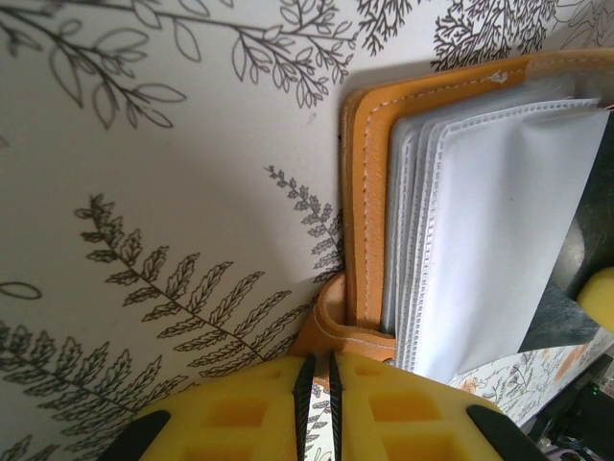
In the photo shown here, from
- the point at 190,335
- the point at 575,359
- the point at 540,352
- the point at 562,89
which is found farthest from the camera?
the point at 575,359

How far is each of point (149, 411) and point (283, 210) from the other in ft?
0.137

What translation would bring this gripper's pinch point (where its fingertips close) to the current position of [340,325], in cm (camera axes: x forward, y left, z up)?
(0.0, -0.6, 1.1)

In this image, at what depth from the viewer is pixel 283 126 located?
0.064 m

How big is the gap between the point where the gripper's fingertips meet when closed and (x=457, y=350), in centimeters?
4.8

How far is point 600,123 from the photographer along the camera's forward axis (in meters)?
0.098

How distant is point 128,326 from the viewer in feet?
0.204

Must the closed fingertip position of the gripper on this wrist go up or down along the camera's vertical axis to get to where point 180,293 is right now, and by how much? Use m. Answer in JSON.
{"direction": "up", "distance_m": 0.023}

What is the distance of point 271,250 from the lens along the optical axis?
74 millimetres

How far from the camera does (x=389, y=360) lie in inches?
4.00

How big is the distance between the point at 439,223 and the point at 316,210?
0.092 feet

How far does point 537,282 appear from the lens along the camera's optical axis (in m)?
0.120

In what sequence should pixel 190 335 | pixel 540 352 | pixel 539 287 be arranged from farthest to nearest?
pixel 540 352, pixel 539 287, pixel 190 335

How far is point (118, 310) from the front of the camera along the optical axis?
0.060 meters

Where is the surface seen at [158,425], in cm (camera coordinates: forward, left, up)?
(6.0, 2.5, -3.2)

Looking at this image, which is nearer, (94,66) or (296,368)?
(94,66)

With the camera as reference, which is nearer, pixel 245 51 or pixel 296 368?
pixel 245 51

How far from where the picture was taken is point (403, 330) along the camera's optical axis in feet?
0.319

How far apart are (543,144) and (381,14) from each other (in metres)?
0.054

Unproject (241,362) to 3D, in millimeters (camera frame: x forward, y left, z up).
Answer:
(82, 15, -29)

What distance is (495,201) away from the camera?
0.298 ft

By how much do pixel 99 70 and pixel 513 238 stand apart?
0.336ft

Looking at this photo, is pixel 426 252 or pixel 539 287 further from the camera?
pixel 539 287

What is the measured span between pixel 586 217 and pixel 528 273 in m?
0.024

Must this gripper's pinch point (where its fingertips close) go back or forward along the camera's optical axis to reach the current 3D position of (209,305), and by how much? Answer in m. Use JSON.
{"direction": "back", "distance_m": 0.023}

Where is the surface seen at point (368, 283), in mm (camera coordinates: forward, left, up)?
(89, -14, -12)
